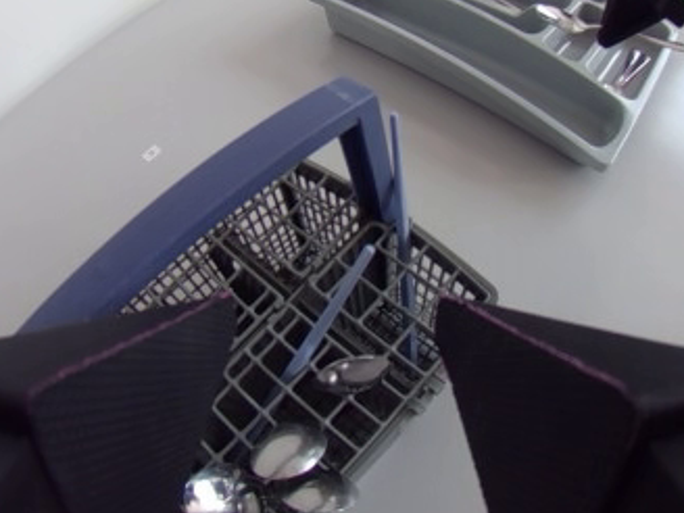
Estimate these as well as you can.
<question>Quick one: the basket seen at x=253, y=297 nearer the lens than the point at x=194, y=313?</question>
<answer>Nope.</answer>
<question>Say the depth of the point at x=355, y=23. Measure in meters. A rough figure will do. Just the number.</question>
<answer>0.45</answer>
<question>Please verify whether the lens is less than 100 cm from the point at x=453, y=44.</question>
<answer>Yep.</answer>
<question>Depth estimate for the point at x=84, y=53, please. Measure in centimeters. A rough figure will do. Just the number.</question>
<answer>55</answer>
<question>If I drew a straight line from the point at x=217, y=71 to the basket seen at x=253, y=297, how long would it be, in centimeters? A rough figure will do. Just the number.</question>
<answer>36</answer>
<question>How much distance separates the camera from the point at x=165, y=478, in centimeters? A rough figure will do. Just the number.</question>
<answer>7</answer>
